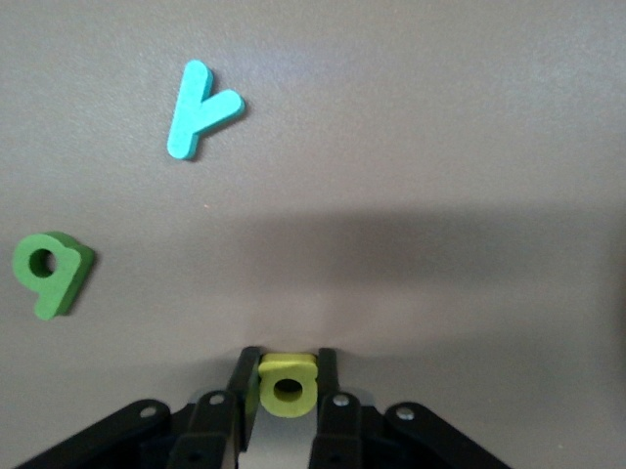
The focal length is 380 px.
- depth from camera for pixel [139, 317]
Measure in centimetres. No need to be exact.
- Maybe 16 centimetres.
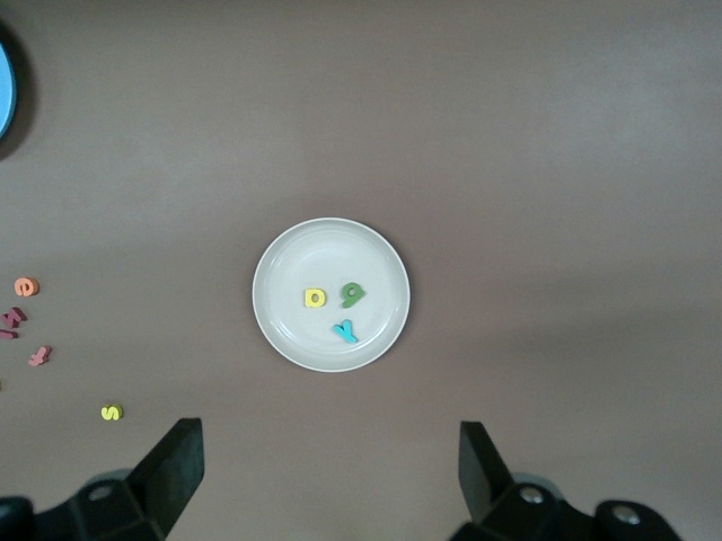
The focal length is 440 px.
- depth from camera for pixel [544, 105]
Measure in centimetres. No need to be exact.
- Maybe 53 centimetres.
